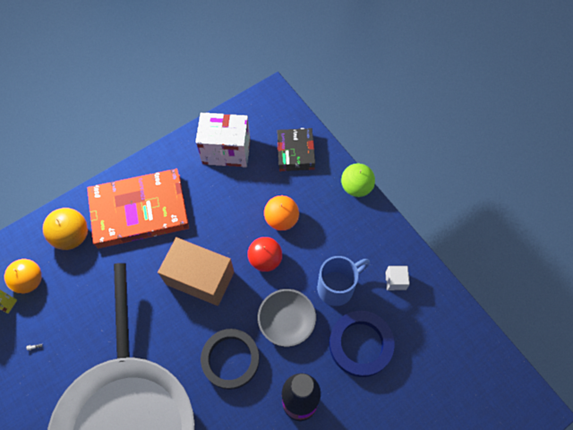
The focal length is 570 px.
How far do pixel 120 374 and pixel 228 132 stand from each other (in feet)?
1.61

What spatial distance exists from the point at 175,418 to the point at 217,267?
0.27m

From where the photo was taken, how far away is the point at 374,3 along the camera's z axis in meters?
2.34

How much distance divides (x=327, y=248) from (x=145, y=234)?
1.160ft

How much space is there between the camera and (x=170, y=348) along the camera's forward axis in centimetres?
103.6

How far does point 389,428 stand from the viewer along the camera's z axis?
3.206 ft

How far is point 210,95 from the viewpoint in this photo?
2160 mm

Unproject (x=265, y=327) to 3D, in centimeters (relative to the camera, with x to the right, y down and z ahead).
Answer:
(-3.8, 20.4, 103.6)

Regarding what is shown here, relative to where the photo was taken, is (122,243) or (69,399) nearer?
(69,399)

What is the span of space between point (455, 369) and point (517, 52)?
1.64m

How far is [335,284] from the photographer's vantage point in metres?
1.08

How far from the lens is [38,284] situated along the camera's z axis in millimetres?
1062

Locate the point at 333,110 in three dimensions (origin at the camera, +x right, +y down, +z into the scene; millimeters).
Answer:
(176, -389, 2129)

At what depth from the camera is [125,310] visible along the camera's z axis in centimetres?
100.8

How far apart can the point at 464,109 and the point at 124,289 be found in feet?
5.10

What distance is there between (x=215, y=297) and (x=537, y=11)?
1.99 meters

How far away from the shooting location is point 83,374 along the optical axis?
0.97 meters

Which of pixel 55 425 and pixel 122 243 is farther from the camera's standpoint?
pixel 122 243

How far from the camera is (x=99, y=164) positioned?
204.1 cm

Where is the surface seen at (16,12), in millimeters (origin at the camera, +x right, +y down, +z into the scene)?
(-1098, -825, 2332)
